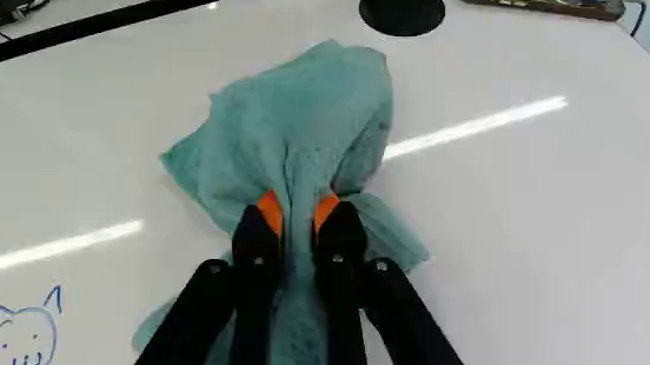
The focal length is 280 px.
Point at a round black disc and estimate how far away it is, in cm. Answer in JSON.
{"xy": [396, 7], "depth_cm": 30.5}
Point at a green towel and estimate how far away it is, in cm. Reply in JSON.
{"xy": [297, 130], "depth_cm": 16.1}
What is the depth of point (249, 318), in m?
0.101
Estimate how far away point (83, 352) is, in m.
0.177
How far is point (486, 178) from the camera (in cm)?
21.2
